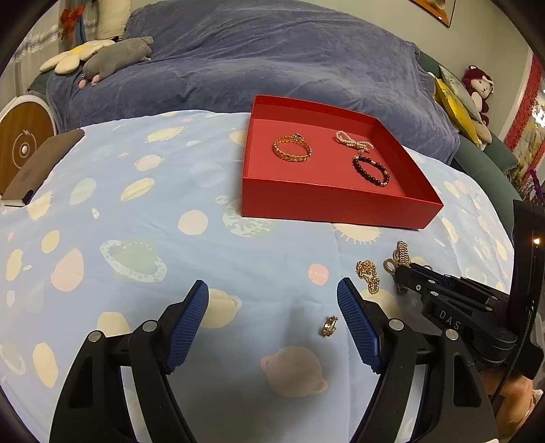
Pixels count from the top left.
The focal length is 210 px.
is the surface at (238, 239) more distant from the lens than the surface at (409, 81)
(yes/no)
no
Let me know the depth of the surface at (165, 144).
around 0.266 m
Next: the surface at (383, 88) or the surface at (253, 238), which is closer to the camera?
the surface at (253, 238)
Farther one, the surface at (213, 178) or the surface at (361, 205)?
the surface at (213, 178)
